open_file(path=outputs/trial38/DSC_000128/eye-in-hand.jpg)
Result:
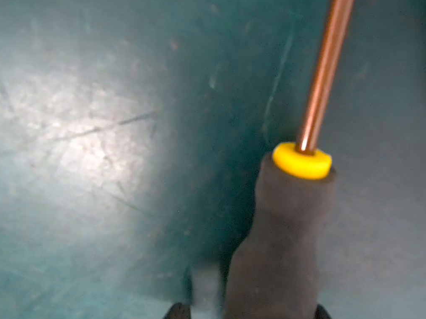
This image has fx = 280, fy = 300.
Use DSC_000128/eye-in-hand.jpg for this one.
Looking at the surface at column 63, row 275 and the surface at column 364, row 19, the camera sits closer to the surface at column 364, row 19.
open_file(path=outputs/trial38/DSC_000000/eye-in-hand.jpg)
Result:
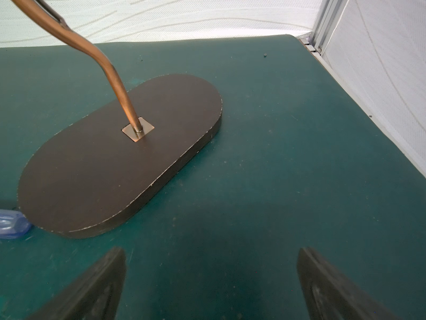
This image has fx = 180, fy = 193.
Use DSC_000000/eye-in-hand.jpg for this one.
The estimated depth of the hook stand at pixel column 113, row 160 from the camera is one hundred seventy millimetres.
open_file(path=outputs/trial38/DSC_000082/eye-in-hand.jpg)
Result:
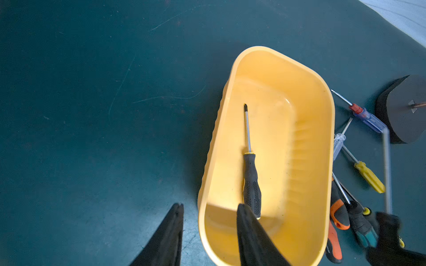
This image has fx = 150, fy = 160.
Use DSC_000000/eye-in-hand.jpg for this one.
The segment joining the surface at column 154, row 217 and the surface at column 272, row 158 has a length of one hundred forty-one millimetres.
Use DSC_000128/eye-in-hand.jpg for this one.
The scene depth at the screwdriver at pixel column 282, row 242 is seventy-three millimetres.
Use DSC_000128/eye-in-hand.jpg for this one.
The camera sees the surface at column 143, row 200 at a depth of eighty-eight millimetres.
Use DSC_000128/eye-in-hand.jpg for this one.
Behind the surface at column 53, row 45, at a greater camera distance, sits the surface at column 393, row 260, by twenty-nine millimetres.
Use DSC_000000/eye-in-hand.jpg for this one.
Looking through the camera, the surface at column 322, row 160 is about two hundred sixteen millimetres away.
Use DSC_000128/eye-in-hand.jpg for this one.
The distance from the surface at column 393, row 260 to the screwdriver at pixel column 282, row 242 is fifty-seven millimetres.
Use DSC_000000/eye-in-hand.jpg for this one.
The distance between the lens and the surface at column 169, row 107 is two hundred eighteen millimetres.
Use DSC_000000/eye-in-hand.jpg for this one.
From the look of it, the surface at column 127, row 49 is three hundred fifty-four millimetres from the camera.
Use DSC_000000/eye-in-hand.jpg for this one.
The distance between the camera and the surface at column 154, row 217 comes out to one hundred sixty-one millimetres.
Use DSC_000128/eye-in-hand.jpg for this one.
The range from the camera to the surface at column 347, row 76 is seventy-five millimetres.
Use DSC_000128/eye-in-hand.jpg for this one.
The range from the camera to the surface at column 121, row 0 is sixty-seven millimetres.
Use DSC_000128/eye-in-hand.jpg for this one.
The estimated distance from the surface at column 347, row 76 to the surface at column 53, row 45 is seventy-five millimetres.
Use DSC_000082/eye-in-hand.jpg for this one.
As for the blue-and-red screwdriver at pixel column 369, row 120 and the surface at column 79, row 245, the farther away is the blue-and-red screwdriver at pixel column 369, row 120.
